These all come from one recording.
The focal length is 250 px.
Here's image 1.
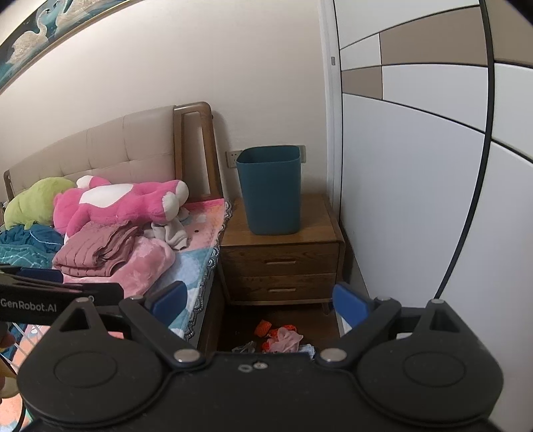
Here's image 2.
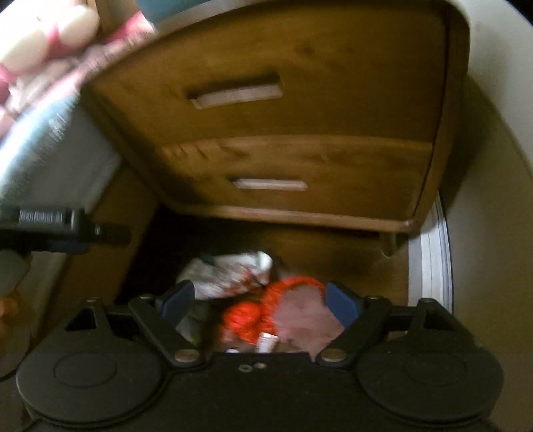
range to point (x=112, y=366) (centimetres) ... 5
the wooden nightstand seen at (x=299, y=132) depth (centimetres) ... 27
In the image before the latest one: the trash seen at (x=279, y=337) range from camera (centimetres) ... 94
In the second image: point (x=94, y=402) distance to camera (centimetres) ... 3
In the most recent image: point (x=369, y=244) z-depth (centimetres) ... 48
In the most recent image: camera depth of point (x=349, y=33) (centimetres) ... 15
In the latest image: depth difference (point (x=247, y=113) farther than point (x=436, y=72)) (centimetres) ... 12
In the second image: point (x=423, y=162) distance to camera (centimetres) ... 24
